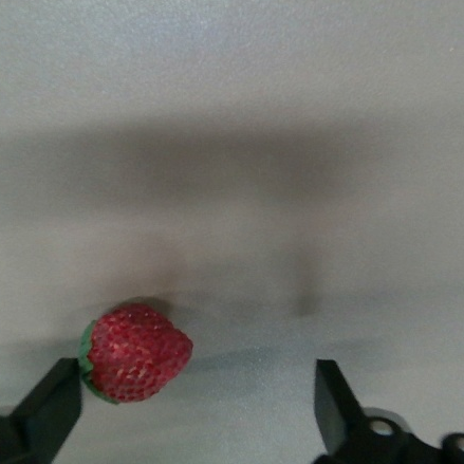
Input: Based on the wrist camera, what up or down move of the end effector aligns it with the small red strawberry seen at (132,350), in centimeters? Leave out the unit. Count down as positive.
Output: -2.1
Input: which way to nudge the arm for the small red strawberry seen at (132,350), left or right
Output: left
